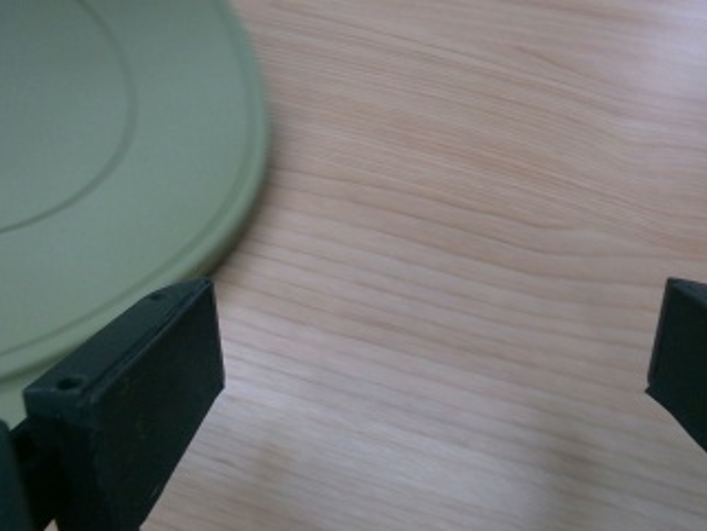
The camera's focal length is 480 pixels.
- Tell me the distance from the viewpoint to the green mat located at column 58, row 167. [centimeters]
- 15.6 cm
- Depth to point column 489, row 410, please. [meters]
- 0.115 m
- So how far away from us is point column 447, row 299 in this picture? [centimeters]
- 13.4 cm
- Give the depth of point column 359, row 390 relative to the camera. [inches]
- 4.7 in
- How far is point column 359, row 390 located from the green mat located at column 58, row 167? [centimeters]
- 11.6 cm
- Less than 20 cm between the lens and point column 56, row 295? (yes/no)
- Yes
